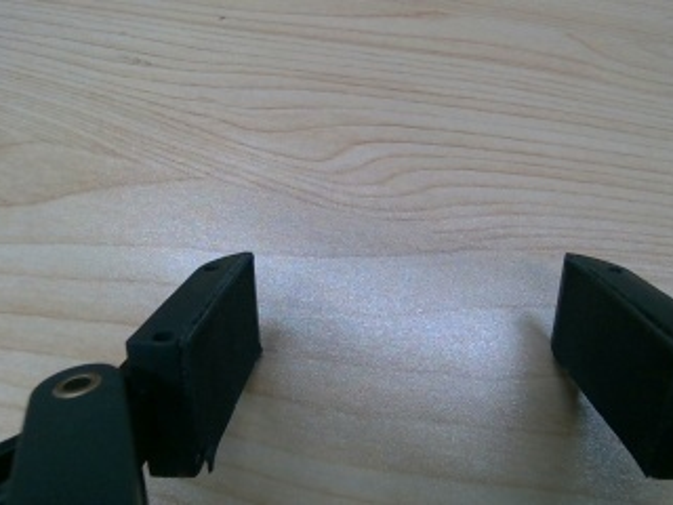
Of pixel (295, 352) and pixel (202, 442), the more distant from the viewpoint is pixel (295, 352).
The distance between the lens and pixel (505, 461) is 8.9 cm.
The distance from the camera to pixel (528, 432) is 9.2 cm.
The estimated depth of pixel (209, 55) from the camera is 15.8 cm.
In camera coordinates, pixel (459, 85) has a depth of 14.4 cm.
